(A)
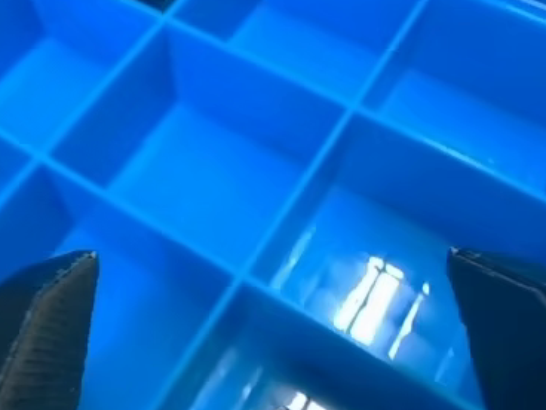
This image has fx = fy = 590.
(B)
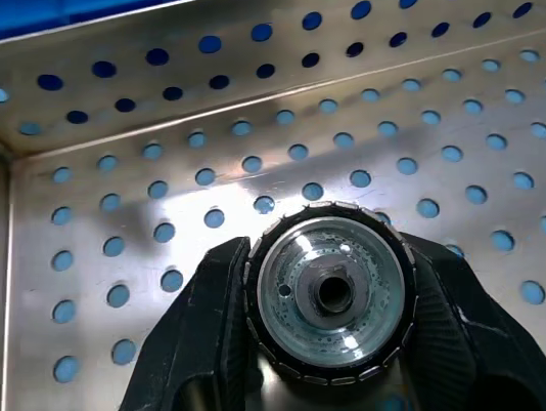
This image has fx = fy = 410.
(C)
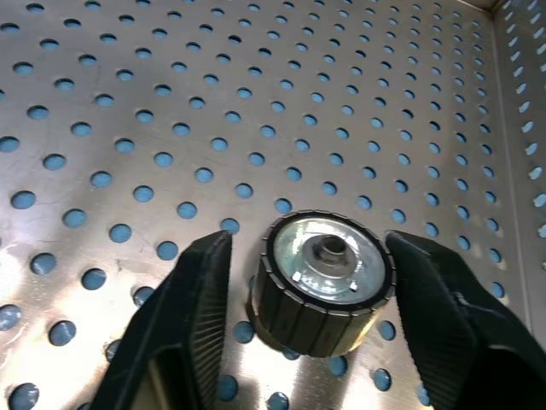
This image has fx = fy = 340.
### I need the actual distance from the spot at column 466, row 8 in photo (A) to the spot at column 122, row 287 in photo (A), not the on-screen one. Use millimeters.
Roughly 120 mm in a straight line.

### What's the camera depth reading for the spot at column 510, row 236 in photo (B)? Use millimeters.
Somewhere near 111 mm.

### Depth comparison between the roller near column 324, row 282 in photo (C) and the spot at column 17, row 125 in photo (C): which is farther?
I'd go with the spot at column 17, row 125 in photo (C).

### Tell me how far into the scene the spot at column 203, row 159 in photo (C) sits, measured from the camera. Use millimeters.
138 mm from the camera.

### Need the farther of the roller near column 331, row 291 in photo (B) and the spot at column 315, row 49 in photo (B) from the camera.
the spot at column 315, row 49 in photo (B)

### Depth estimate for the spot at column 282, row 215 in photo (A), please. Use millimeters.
The spot at column 282, row 215 in photo (A) sits about 133 mm away.

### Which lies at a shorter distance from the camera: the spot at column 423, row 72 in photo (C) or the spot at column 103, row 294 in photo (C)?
It looks like the spot at column 103, row 294 in photo (C) is nearer.

